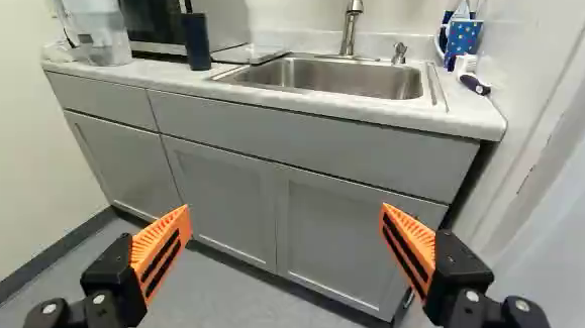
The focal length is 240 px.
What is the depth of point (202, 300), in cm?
97.2
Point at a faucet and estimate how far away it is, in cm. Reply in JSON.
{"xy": [352, 26], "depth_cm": 87.9}
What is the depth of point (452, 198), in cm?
53.9
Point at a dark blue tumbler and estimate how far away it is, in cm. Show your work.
Pixel: (195, 41)
Endpoints: (185, 42), (209, 39)
Apparent size = √((209 - 185)² + (42 - 39)²) = 24 px
Actual size ≈ 7.6 cm
Depth = focal length · actual size / apparent size = 240 · 7.6 / 24 = 76.0 cm
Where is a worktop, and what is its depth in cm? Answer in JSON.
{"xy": [178, 80], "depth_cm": 73.7}
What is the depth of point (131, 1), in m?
0.875
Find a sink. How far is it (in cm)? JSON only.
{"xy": [355, 80], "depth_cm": 94.7}
